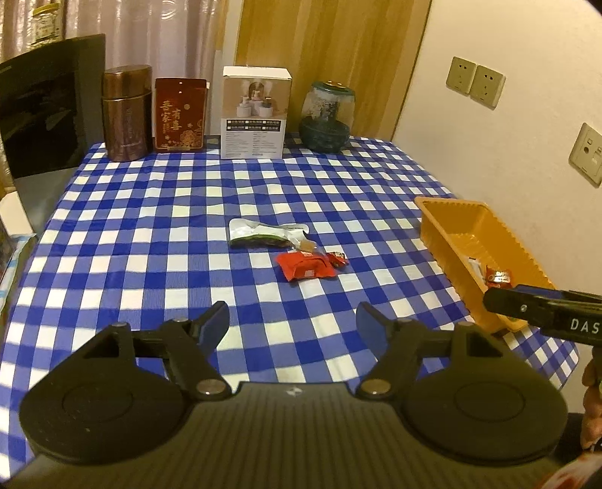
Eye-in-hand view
**So how much further back is the point at column 444, row 29 than the point at column 67, row 211, then, in meters?**
0.158

**Determine the additional camera distance of the point at column 154, row 196 over the point at column 450, row 262. (Unit: meters)**
0.057

**What's the range from the camera to the point at column 215, row 141, in meters?**
0.624

**Now determine: the point at column 508, row 294 or the point at column 341, row 319, which is farther from the camera?**
point at column 341, row 319

**How far is the point at column 508, row 294 located from the point at column 341, row 319, in meters?**
0.195

**Distance between the point at column 67, row 211 and the point at column 450, row 262 please
(Unit: meters)**
0.618

